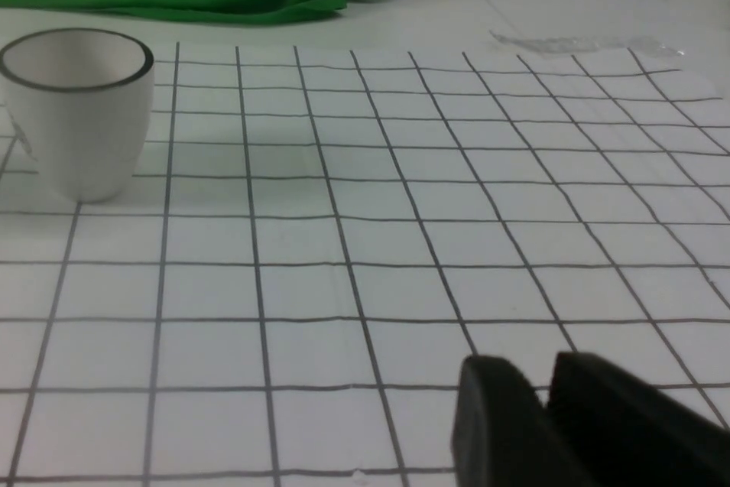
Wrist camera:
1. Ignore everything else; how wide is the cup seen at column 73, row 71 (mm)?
roughly 67 mm
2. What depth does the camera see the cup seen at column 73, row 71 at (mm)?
Somewhere near 381 mm.
